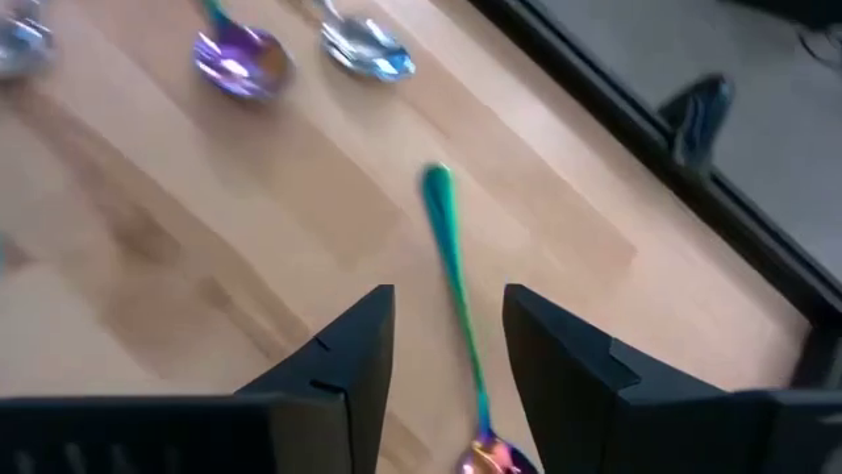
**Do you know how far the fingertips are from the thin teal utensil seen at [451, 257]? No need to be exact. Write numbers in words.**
One hundred thirteen millimetres

